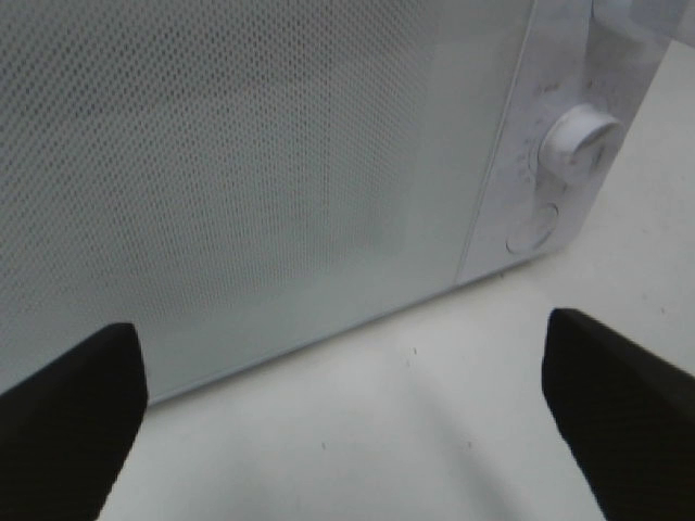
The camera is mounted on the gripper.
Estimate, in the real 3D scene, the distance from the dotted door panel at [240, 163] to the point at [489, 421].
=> about 6.9 inches
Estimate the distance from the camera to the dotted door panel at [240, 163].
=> about 7.5 inches
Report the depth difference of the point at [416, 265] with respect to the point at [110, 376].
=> about 7.0 inches
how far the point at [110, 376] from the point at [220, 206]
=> about 4.0 inches
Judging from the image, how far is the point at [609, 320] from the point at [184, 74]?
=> about 10.7 inches
